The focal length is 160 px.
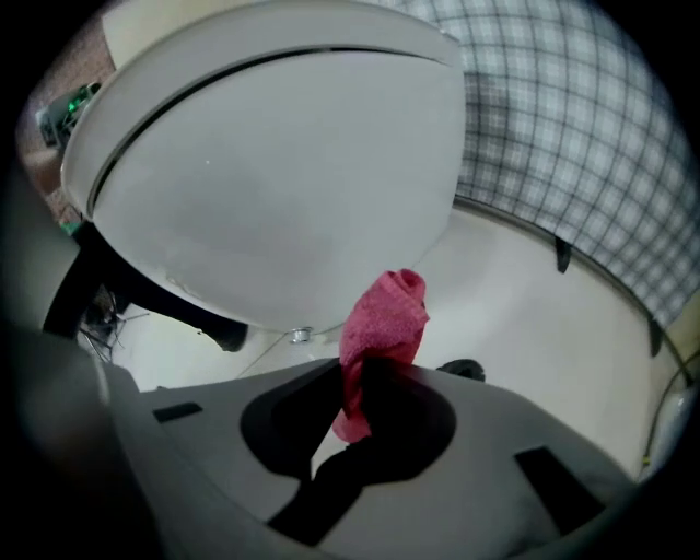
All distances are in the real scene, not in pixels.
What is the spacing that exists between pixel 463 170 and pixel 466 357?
1.759 feet

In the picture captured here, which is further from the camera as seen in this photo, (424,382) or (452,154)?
(452,154)

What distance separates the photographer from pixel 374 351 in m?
0.096

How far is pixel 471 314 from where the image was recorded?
323 millimetres

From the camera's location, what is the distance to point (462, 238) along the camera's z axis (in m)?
0.446

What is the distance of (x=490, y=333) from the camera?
28.5 cm

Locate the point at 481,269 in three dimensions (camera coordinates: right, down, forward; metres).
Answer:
(0.351, -0.021, 0.372)

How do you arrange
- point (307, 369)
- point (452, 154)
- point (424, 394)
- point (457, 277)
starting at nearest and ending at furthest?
point (424, 394), point (307, 369), point (452, 154), point (457, 277)

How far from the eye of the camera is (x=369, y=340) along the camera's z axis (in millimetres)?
94

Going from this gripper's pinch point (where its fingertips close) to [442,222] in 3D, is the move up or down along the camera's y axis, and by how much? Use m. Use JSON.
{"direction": "up", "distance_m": 0.207}

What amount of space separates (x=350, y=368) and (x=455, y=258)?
44.9cm

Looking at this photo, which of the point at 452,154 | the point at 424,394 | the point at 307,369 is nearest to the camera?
the point at 424,394

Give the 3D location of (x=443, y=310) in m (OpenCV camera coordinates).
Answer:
(0.217, 0.076, 0.351)

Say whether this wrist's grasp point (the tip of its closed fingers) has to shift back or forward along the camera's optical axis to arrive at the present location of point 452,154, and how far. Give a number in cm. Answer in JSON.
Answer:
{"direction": "forward", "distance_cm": 15.7}

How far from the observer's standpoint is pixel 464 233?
1.494 ft

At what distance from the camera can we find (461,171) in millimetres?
417

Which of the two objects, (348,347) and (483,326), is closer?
(348,347)

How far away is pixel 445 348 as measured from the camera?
30.4 cm

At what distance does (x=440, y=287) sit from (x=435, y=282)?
0.054ft

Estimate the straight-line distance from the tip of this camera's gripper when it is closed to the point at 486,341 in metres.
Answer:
0.353

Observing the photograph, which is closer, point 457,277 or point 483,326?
point 483,326

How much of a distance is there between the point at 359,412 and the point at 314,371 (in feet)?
0.177

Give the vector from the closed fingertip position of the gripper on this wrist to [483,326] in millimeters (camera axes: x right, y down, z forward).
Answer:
(303, 56, 192)

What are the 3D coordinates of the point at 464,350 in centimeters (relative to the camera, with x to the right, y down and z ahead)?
(23.8, 15.3, 28.8)

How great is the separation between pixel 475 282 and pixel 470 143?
1.329 feet

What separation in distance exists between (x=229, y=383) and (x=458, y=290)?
0.447m

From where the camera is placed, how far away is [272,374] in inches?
2.78
